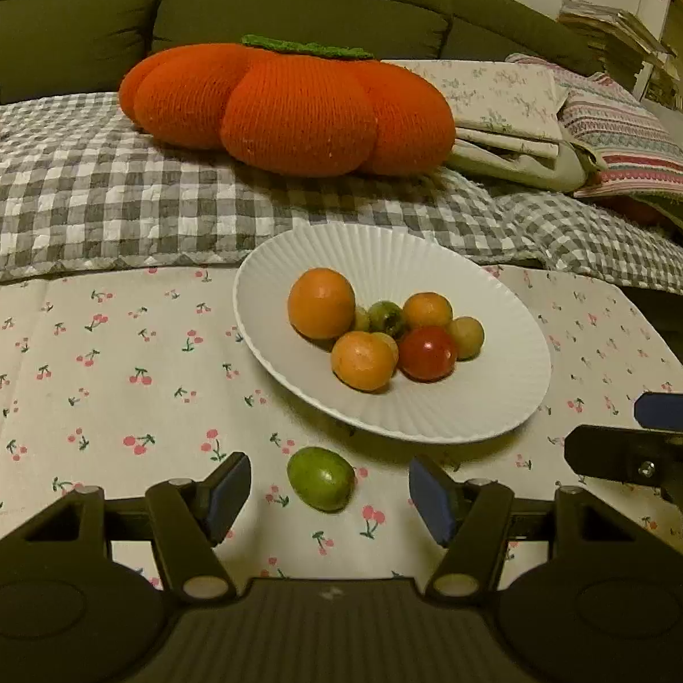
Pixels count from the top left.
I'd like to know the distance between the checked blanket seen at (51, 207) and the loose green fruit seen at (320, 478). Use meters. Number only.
0.290

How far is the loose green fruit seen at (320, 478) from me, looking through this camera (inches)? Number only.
7.3

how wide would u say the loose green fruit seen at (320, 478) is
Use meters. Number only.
0.035

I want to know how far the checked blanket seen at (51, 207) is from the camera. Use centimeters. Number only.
26.9

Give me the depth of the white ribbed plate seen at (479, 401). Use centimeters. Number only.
23.8

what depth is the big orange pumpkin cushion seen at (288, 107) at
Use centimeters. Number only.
28.1

